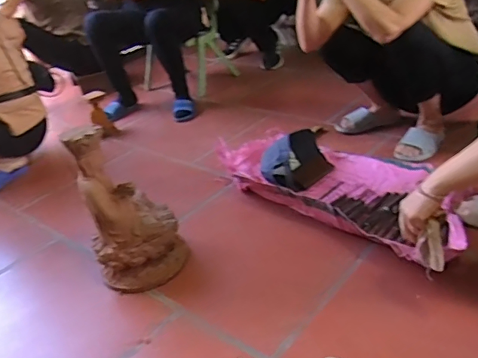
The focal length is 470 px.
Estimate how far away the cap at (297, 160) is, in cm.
150.1
